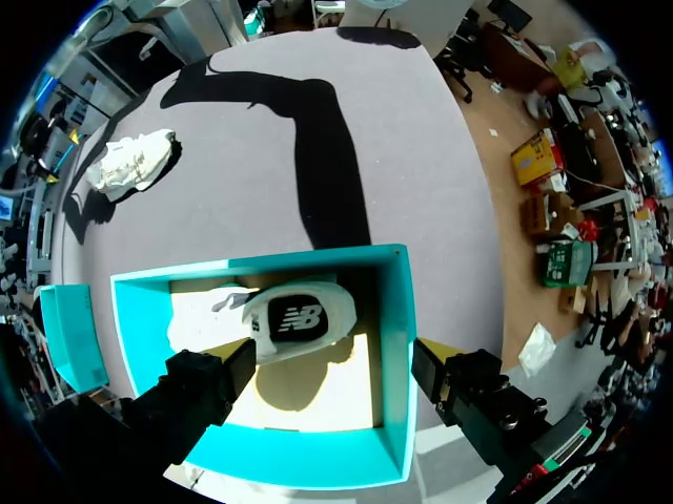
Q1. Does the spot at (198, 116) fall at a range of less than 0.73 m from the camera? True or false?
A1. true

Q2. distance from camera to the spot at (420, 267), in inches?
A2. 12.6

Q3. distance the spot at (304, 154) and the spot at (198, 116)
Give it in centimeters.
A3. 29.3

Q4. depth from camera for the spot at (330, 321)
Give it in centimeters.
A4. 20.3

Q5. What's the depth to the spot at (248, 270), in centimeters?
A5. 21.2

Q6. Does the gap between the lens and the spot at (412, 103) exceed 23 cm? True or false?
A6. true

